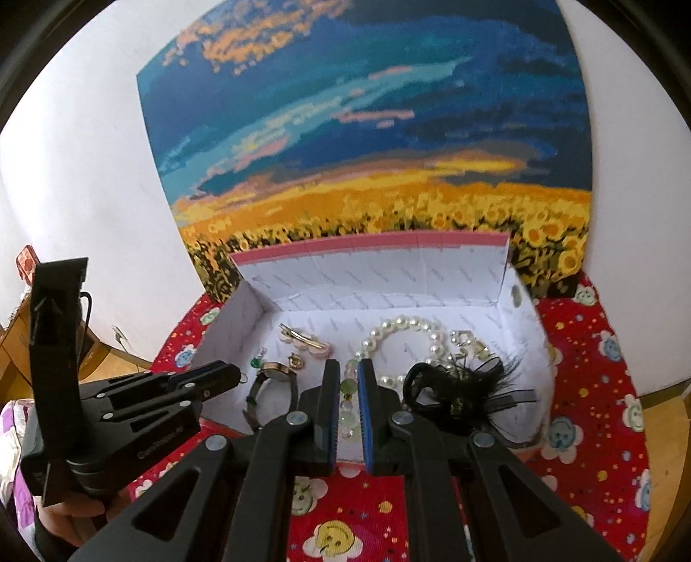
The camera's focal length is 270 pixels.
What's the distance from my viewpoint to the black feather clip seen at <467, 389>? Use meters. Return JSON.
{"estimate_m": 0.143}
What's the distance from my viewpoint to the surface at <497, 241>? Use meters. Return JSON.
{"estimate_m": 0.185}
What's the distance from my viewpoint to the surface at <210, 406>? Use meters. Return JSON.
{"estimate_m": 0.222}
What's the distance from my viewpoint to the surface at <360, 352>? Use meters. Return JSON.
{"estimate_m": 0.237}
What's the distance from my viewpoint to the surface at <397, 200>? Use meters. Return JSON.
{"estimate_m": 0.223}
